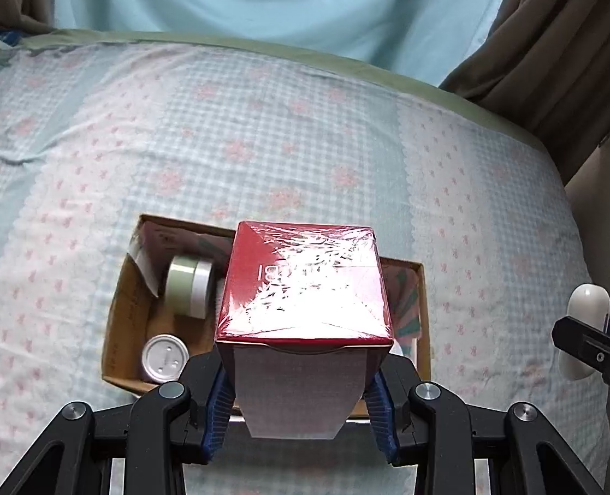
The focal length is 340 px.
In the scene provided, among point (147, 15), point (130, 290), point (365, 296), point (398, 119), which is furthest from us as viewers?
point (147, 15)

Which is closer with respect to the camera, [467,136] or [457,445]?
[457,445]

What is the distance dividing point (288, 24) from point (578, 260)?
0.959 metres

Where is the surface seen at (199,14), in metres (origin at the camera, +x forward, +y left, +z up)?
(0.765, 0.304, 0.672)

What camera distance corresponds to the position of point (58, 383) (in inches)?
11.76

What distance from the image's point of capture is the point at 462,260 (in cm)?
49.4

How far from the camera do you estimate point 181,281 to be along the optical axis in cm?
32.6

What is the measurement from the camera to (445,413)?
6.5 centimetres

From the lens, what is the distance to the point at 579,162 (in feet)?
2.395

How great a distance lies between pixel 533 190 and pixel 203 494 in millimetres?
806

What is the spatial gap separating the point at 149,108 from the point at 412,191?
0.471 meters

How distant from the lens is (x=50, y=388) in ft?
0.959

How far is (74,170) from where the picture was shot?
42.3 centimetres

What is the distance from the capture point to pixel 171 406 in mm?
66

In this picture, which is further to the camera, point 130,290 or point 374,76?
point 374,76

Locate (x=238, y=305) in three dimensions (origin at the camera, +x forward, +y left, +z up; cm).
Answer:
(7.5, 1.5, -1.3)

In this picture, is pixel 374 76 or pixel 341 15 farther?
pixel 341 15

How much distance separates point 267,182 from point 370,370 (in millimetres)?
427

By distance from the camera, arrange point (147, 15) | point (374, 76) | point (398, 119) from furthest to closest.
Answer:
point (147, 15)
point (374, 76)
point (398, 119)

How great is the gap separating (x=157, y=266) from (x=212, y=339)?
0.349ft

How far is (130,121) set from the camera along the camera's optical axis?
48.2 centimetres

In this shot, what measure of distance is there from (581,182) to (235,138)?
982mm

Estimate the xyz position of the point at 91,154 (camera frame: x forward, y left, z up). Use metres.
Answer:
(0.441, 0.338, 0.146)
